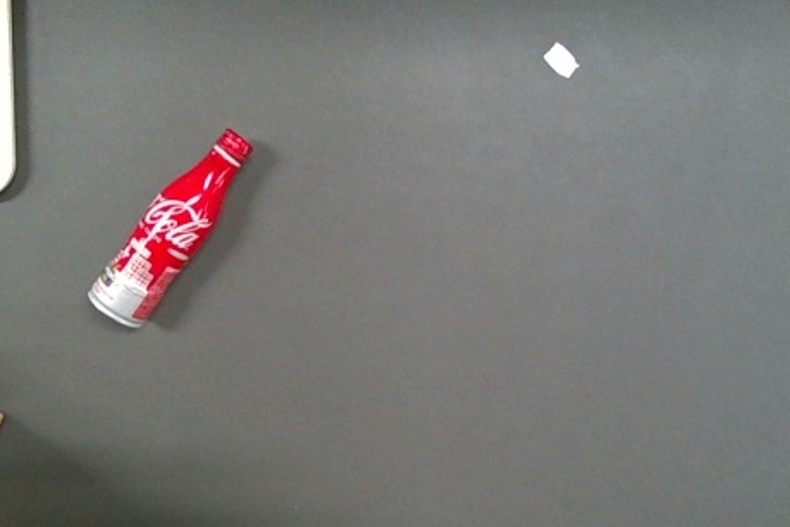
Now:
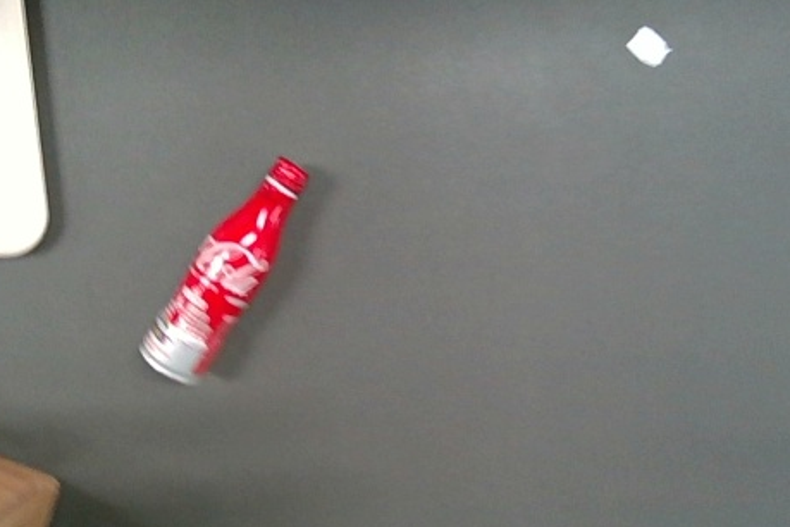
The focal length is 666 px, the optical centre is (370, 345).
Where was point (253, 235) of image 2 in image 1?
[199, 195]
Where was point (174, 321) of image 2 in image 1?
[120, 267]
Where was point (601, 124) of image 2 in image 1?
[517, 124]
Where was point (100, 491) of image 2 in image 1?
[41, 426]
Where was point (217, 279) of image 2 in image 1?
[162, 232]
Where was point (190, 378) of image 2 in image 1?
[131, 321]
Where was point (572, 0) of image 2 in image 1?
[496, 14]
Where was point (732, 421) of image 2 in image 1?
[624, 401]
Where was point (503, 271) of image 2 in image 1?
[423, 249]
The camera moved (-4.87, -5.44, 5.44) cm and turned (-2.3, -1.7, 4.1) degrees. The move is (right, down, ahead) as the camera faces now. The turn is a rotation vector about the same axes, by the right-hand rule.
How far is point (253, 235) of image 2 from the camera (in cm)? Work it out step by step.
Match in image 1: (199, 195)
Lens distortion: small
Without the rotation = (199, 195) rotated by (2.3, 1.7, -4.1) degrees = (207, 180)
Parallax in y = 180 - 235 = -55 px
Pixels from centre = 180 - 345 = -165 px
Depth = (focal length · move down - pixels from centre · move ahead) / parallax = (666 · (-5.44) - (-165) · 5.44) / (-55) = (-3623.04 - (-897.6)) / (-55) = -2725.44 / (-55) = 49.6 cm
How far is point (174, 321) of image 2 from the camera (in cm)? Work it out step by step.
Match in image 1: (120, 267)
Lens distortion: small
Without the rotation = (120, 267) rotated by (2.3, 1.7, -4.1) degrees = (135, 258)
Parallax in y = 258 - 321 = -63 px
Pixels from centre = 258 - 345 = -87 px
Depth = (focal length · move down - pixels from centre · move ahead) / parallax = (666 · (-5.44) - (-87) · 5.44) / (-63) = (-3623.04 - (-473.28)) / (-63) = -3149.76 / (-63) = 50.0 cm
